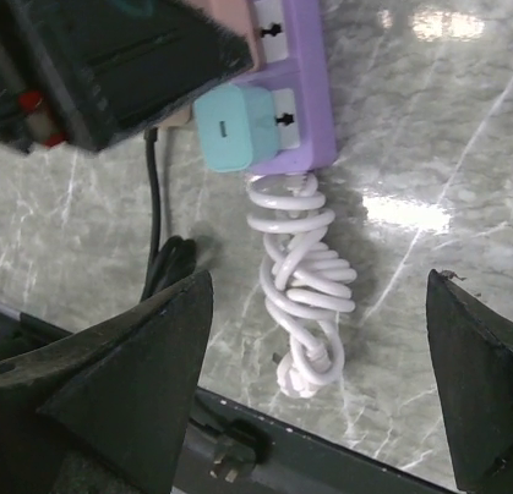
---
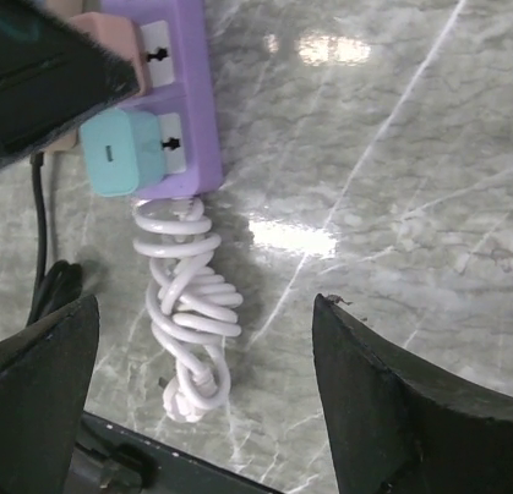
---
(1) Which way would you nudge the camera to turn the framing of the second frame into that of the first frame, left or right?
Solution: left
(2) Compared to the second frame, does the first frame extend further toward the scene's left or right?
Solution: left
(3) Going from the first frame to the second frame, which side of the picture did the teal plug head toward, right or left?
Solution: left
